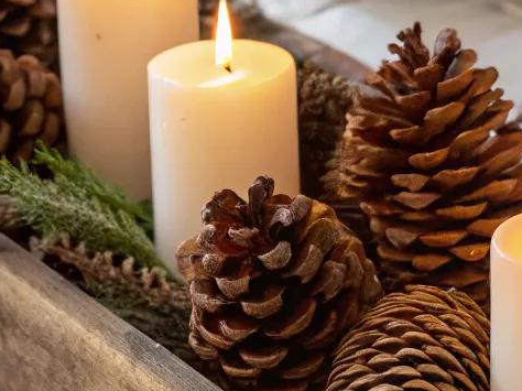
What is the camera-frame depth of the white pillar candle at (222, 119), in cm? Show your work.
Edges: (224, 1), (172, 269)
Physical size parallel to the image plane ≈ 10.8 cm
Apparent size = √((224 − 172)² + (269 − 1)²) = 273 px
Focal length ≈ 1780 px
Depth = focal length × physical size ÷ apparent size = 1780 × 10.8 ÷ 273 = 70.4 cm
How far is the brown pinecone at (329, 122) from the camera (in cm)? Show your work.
Edges: (331, 72), (304, 194)
Physical size parallel to the image plane ≈ 5.7 cm
Apparent size = √((331 − 304)² + (194 − 72)²) = 125 px
Depth = focal length × physical size ÷ apparent size = 1780 × 5.7 ÷ 125 = 81.2 cm
